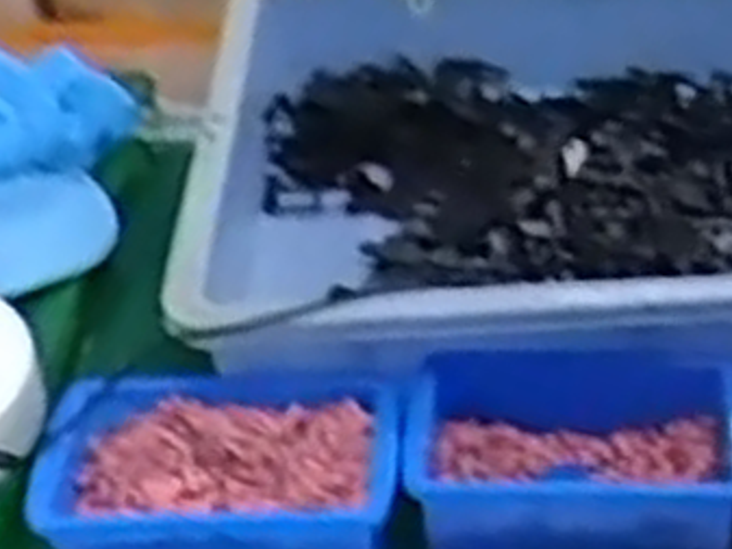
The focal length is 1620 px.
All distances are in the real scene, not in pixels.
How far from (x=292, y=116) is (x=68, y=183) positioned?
0.438ft

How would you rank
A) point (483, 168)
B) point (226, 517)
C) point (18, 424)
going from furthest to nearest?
1. point (483, 168)
2. point (18, 424)
3. point (226, 517)

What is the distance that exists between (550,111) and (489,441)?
26.6cm

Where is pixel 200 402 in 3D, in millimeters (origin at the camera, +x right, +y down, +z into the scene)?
(-72, 57, 727)

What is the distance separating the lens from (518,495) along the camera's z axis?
2.112 feet

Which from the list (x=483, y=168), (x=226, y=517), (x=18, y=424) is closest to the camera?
(x=226, y=517)

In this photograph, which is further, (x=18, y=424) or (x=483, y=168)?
(x=483, y=168)

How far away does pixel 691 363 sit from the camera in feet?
2.26

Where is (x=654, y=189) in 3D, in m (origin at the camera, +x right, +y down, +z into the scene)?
(0.150, -0.044, 0.835)

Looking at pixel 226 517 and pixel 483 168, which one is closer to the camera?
pixel 226 517

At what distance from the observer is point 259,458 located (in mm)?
708

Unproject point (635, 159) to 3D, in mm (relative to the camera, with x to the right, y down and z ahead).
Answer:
(142, -61, 852)

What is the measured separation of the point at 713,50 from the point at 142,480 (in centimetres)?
39.8

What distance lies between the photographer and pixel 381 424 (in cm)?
69.6

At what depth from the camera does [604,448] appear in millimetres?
714

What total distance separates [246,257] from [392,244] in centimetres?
10.2

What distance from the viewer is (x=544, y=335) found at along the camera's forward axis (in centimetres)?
69.0

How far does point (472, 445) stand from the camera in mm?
705

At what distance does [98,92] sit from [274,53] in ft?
0.33

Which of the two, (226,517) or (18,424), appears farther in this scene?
(18,424)

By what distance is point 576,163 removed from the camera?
0.86 metres

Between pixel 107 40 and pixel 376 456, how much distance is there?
1.14 meters

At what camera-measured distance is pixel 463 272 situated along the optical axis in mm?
817
